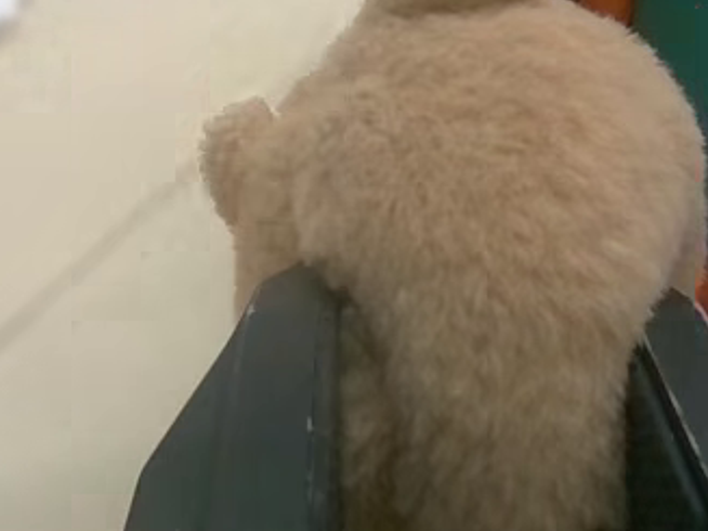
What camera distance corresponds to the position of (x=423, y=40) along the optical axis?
9.3 cm

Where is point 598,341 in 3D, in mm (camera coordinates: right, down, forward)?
(19, 6, 67)

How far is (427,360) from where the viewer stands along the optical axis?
70 millimetres

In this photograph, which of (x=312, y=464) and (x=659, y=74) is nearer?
(x=312, y=464)

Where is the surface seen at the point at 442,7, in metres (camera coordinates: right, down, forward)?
(0.010, -0.029, 0.096)

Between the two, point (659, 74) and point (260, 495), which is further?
point (659, 74)

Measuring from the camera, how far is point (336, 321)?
74 millimetres

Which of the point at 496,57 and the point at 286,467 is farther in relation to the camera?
the point at 496,57

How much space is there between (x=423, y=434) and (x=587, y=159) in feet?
0.091

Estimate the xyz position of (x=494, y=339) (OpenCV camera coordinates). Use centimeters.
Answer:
(1.1, 0.6, 6.8)

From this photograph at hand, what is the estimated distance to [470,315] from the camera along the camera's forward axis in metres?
0.069

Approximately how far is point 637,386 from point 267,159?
0.049 metres

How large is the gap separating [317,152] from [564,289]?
0.103 ft

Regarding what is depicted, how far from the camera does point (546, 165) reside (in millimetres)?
74

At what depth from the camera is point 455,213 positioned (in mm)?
73

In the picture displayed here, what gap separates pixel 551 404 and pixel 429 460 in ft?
0.036

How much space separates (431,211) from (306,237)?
0.56 inches

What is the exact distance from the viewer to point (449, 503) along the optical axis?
0.071 meters

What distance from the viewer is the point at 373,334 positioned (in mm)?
74

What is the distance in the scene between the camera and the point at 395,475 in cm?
7.3

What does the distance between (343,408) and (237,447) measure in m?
0.012
